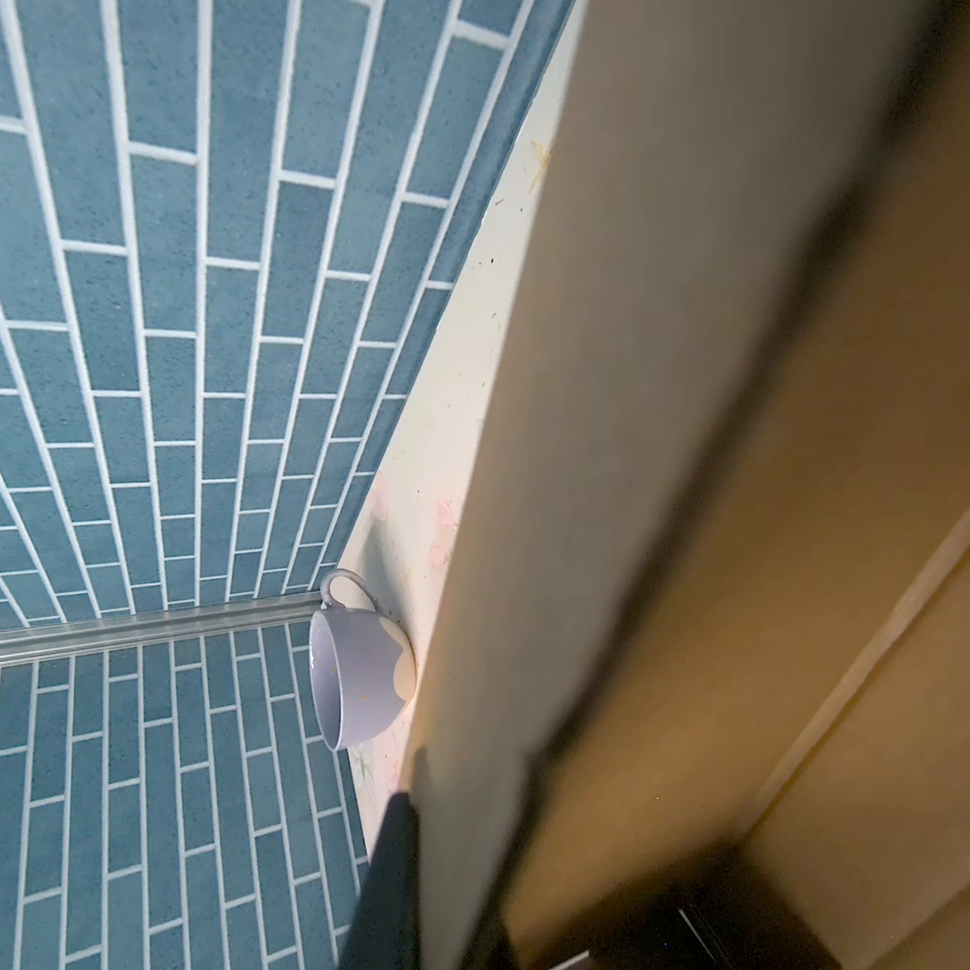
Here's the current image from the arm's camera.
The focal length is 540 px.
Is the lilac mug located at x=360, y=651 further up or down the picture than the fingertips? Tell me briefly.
In the picture, the lilac mug located at x=360, y=651 appears further up.
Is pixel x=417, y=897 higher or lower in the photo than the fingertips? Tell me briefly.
Pixel x=417, y=897 is lower in the photo.
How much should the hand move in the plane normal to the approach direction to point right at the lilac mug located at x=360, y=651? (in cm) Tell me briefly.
You'd move 4.9 cm left and 22.8 cm down.
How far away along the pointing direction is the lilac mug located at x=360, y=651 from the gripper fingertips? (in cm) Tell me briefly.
Roughly 30.1 cm.
